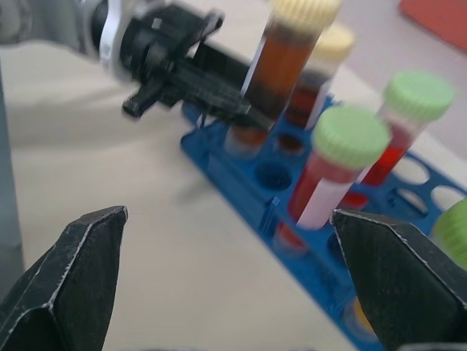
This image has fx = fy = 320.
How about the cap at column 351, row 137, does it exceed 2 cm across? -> yes
